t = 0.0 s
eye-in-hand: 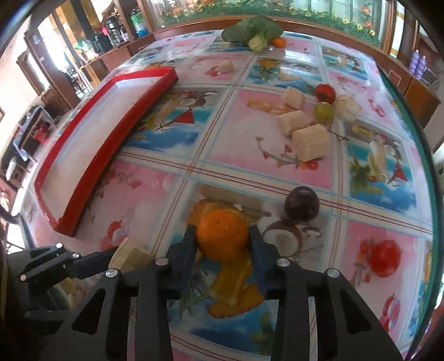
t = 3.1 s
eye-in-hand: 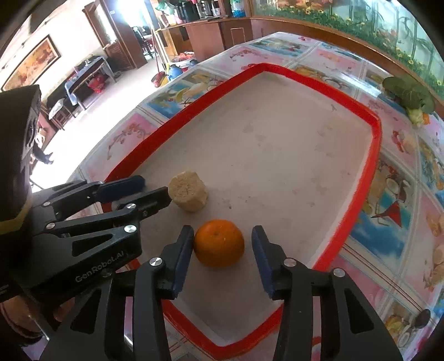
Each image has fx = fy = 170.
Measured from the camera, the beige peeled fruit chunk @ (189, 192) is 12.3 centimeters away.
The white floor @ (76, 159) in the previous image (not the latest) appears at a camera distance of 20.5 centimeters.
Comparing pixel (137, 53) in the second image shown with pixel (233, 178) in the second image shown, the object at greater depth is pixel (137, 53) in the second image shown.
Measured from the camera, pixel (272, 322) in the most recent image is 8.1 centimeters away.
